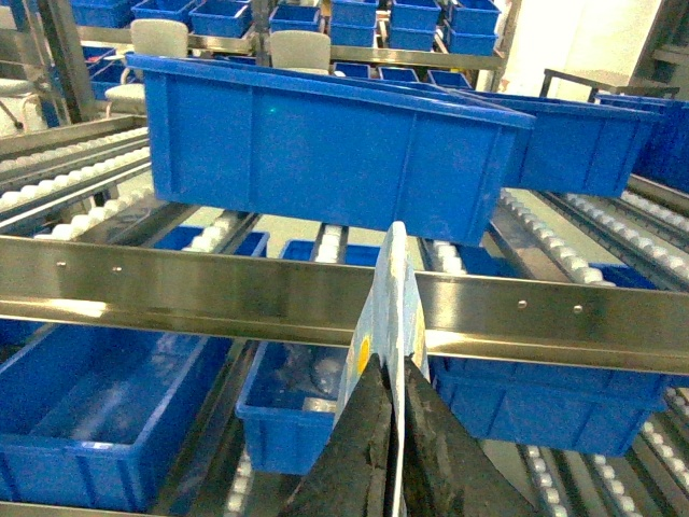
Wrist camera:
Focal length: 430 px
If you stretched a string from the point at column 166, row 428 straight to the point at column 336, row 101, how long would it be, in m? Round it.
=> Approximately 0.64 meters.
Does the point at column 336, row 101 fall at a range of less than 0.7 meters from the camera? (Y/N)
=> Y.
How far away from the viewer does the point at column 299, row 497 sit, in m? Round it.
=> Approximately 0.06 meters.
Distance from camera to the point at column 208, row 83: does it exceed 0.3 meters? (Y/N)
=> Y.
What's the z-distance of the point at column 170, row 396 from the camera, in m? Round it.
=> Approximately 0.79 meters.
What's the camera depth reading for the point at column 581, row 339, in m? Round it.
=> Approximately 0.46 meters.
